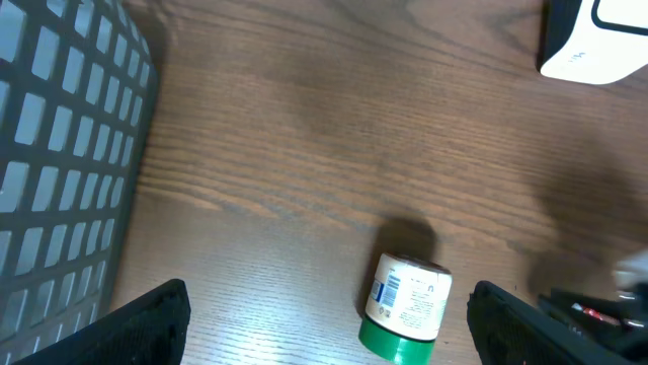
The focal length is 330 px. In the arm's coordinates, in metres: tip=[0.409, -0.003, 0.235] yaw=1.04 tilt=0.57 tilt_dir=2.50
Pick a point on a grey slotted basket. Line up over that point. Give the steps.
Grey slotted basket: pixel (79, 79)
Going straight down, the gripper lands at: (308, 241)
Error right in the image ≈ -0.147 m
Error up in the image ≈ 0.108 m
Image right, in the arm's axes = (cos(yaw), sin(yaw)) = (cos(1.04), sin(1.04)) = (0.506, 0.862)
Image up, in the arm's axes = (-sin(yaw), cos(yaw)) = (-0.862, 0.506)
Move = error right · image right + error up · image up = -0.147 · (0.506, 0.862) + 0.108 · (-0.862, 0.506) = (-0.167, -0.072) m
New position = tip + move = (0.409, -0.003) + (-0.167, -0.072) = (0.242, -0.075) m
Length of the move = √((-0.167)² + (-0.072)²) = 0.182 m
Lined up before moving (within 0.02 m)? 0.182 ≥ 0.02, so no
